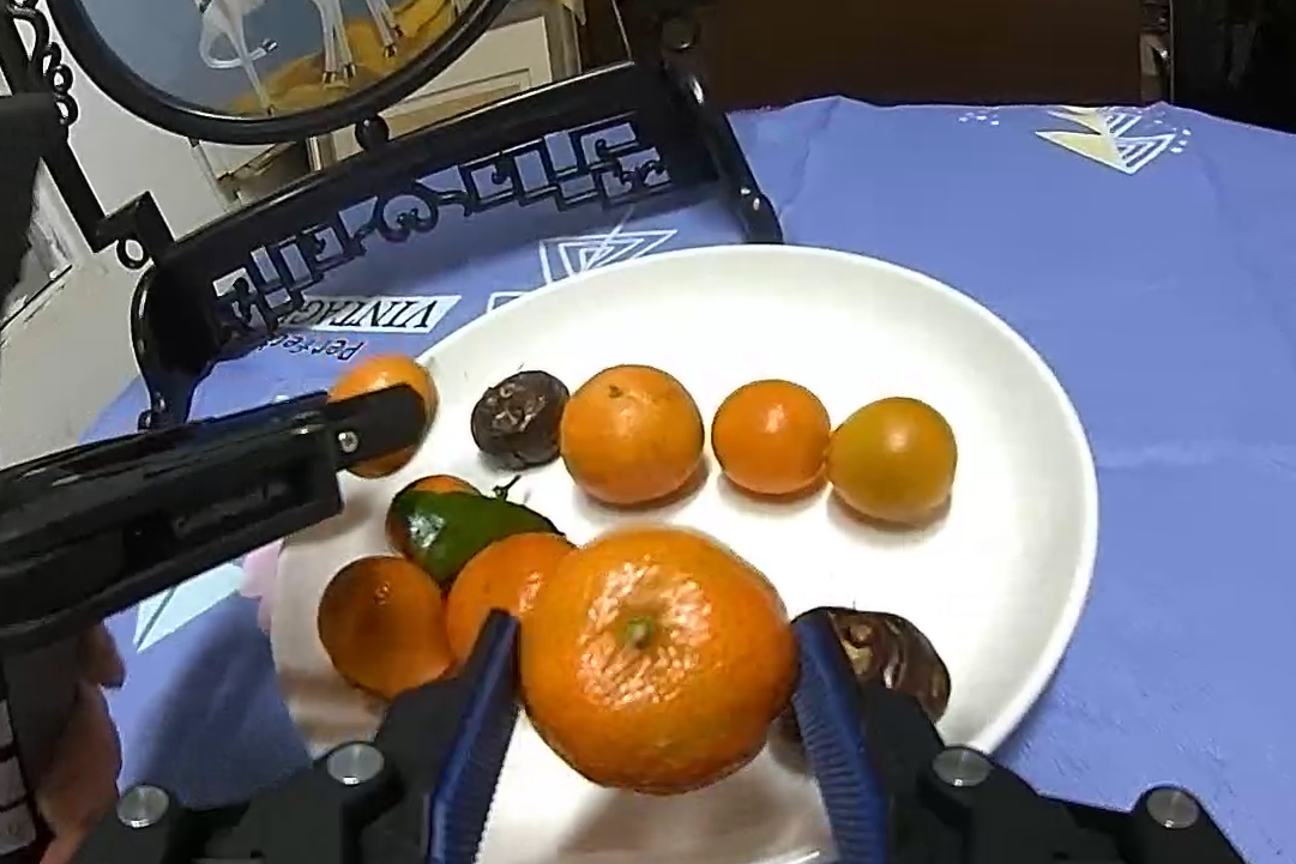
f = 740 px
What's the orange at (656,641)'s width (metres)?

0.04

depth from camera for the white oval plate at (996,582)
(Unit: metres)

0.18

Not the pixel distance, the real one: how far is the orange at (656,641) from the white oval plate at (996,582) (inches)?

5

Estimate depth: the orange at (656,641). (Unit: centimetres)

10

